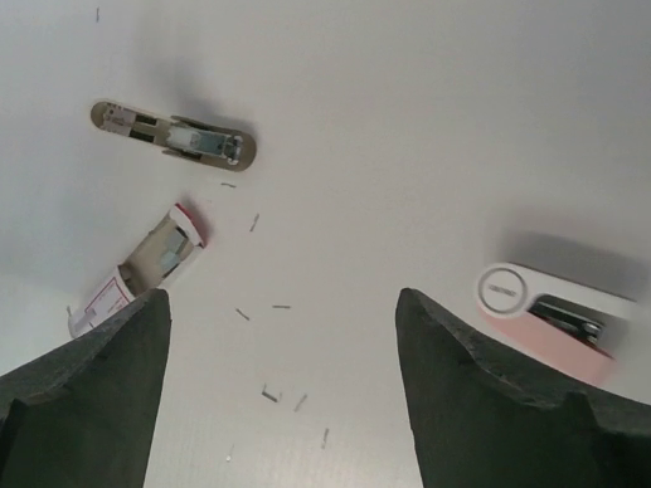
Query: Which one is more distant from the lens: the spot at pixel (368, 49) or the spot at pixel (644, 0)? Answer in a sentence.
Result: For the spot at pixel (368, 49) versus the spot at pixel (644, 0), the deeper object is the spot at pixel (368, 49).
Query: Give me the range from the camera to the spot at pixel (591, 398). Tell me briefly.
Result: The depth of the spot at pixel (591, 398) is 8.0 centimeters.
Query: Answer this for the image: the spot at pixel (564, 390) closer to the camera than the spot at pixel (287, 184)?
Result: Yes
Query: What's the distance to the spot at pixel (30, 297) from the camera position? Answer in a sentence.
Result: The photo places the spot at pixel (30, 297) at a depth of 45.4 centimeters.
